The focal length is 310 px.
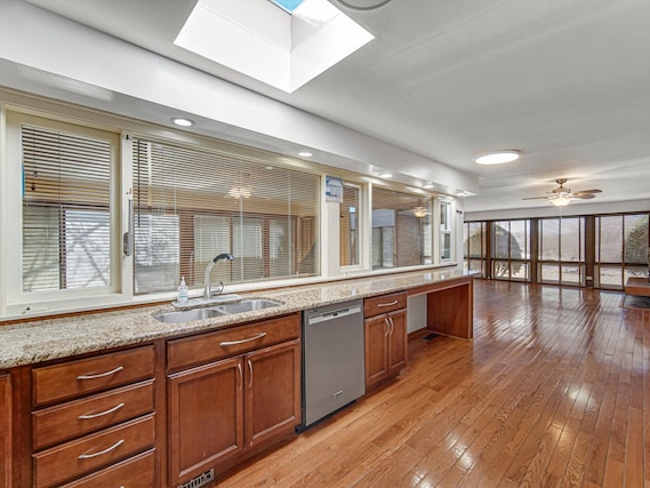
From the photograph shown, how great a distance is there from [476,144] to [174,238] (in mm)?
3160

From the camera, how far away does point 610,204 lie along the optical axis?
8.03 meters

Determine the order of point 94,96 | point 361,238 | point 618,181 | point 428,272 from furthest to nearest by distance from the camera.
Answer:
point 618,181 > point 428,272 > point 361,238 > point 94,96

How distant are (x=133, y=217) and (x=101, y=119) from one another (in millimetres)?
626

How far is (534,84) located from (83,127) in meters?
2.95

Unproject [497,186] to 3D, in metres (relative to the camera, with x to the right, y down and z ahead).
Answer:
(3.33, -1.10, 5.90)

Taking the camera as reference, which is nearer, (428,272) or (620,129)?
(620,129)

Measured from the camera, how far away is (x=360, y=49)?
1696mm

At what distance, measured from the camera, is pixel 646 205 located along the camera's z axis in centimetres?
753

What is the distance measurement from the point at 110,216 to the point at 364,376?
2252 millimetres

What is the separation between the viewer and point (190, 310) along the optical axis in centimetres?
213

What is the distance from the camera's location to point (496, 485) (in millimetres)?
1705

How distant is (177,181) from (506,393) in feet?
10.8

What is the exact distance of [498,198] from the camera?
7.42 meters

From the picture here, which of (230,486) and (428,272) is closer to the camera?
(230,486)

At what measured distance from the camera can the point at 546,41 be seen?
1.61 meters

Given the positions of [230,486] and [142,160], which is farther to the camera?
[142,160]

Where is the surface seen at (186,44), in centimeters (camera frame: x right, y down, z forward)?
(-76, -110, 169)

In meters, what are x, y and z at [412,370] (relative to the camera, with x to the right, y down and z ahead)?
(0.92, 1.33, 3.20)

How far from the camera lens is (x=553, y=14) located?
1.42 meters

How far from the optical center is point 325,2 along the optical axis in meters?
1.90

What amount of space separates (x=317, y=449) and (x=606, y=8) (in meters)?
2.82

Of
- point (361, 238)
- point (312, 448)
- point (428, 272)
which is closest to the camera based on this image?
point (312, 448)
